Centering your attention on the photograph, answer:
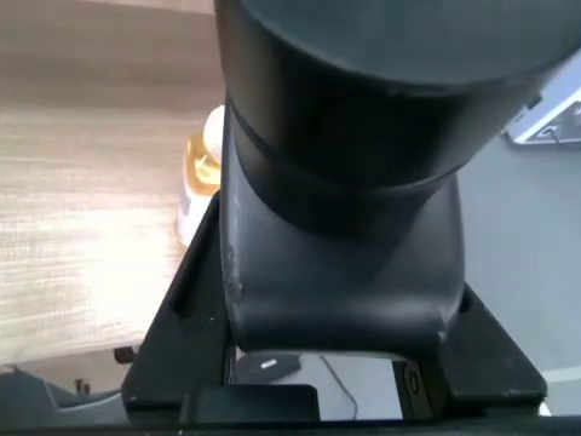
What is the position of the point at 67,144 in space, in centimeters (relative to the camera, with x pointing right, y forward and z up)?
(-25.8, 44.1, 8.5)

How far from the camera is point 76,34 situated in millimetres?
508

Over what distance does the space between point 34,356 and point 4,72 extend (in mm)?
336

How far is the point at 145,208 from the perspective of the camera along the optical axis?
1.457ft

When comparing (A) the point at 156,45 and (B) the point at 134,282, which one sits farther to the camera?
(A) the point at 156,45

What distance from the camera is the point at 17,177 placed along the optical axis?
15.97 inches

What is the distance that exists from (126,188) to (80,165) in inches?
2.27

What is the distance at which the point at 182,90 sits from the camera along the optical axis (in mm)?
533

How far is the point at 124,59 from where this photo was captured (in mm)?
518

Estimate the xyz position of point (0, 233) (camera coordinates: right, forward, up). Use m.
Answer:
(-0.290, 0.376, -0.015)

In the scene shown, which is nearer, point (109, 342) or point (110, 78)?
point (109, 342)

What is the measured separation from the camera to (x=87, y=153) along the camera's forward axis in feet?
1.464

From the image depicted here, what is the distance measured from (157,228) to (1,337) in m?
0.177

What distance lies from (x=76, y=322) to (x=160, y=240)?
117 mm

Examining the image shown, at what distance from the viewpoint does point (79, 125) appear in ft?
1.497

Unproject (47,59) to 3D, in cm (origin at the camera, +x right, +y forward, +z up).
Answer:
(-30.5, 47.6, 19.9)

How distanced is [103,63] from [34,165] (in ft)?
0.567

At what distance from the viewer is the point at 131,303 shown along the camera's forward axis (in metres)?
0.392

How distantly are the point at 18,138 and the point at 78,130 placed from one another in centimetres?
6.2

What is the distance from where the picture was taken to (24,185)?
40.5cm
